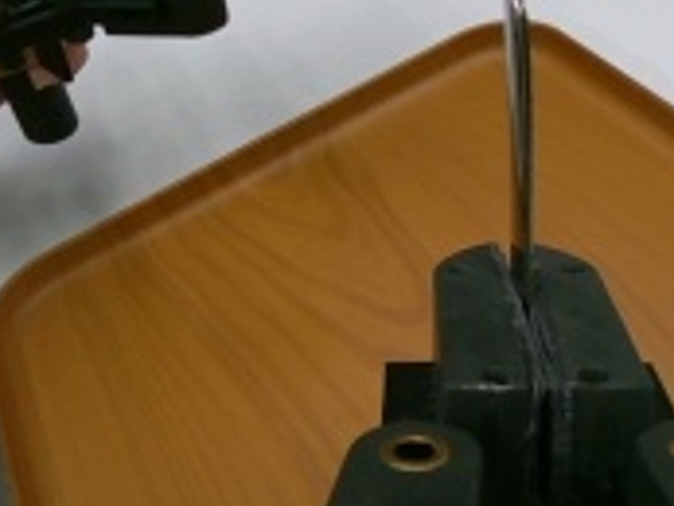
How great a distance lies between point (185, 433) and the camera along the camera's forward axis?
28.6 cm

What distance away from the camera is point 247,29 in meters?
0.456

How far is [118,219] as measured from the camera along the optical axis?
0.359 m

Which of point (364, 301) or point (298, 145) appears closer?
point (364, 301)

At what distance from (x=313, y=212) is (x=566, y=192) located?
10.0 cm

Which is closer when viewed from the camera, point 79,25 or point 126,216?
point 79,25

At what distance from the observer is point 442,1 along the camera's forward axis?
16.62 inches

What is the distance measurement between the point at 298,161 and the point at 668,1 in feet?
0.599

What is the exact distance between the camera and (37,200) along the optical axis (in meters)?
0.403

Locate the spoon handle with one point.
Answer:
(516, 107)

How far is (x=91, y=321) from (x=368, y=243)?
0.111 metres

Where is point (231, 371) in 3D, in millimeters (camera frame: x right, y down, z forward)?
(-35, 41, 297)

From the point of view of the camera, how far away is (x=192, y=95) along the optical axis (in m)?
0.426

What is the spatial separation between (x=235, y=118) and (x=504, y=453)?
0.339 m

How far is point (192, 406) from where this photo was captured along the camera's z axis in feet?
0.958

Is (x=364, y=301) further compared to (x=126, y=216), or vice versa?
(x=126, y=216)

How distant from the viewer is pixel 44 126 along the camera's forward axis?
36.5 centimetres

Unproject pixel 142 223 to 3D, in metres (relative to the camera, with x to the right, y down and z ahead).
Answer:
(-0.079, -0.012, 0.362)
